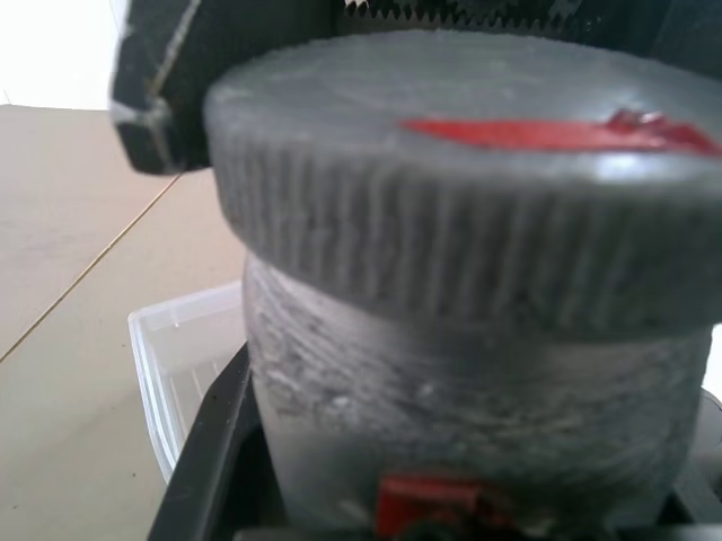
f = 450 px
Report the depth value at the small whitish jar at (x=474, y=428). 53 mm
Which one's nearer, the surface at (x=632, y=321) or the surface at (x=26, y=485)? the surface at (x=632, y=321)
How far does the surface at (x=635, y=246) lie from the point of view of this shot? 42 mm
